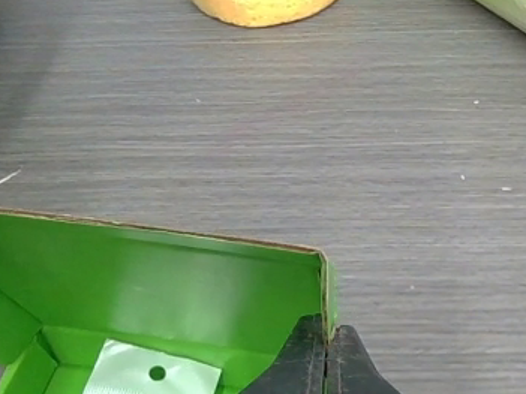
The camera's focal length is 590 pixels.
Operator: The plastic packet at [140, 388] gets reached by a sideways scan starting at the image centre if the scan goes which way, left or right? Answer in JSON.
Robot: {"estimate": "left"}
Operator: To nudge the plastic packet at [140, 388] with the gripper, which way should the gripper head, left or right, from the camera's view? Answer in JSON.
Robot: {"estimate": "left"}
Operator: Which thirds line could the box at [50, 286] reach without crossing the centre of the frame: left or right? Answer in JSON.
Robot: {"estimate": "left"}
